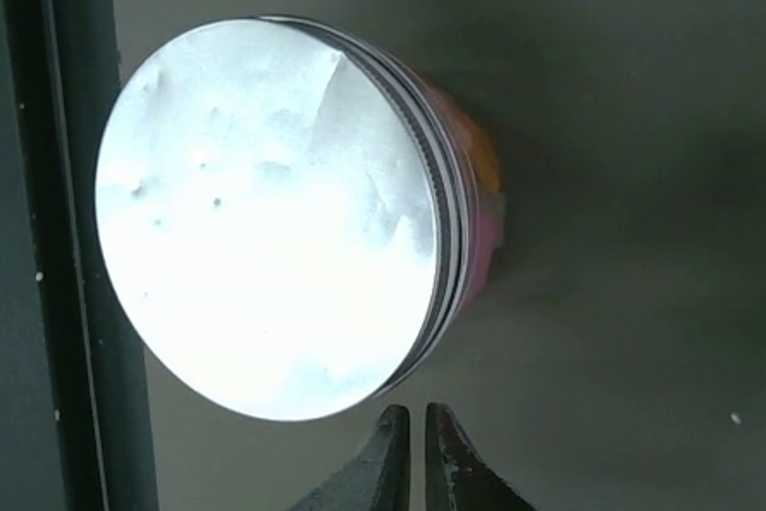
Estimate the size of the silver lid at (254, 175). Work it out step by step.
Real span ≈ 8.1 cm
Endpoints: (217, 24), (315, 416)
Span in pixels = √((315 - 217)² + (416 - 24)²) = 404 px
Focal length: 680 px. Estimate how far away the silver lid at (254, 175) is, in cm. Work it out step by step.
Distance from the camera = focal length × real span / span in pixels = 680 × 8.1 / 404 = 13.6 cm
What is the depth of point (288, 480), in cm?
23.4
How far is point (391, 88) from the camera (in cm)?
12.7
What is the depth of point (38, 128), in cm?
23.2
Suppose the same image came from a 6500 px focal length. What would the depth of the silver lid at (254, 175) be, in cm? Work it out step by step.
Distance from the camera = focal length × real span / span in pixels = 6500 × 8.1 / 404 = 130.3 cm
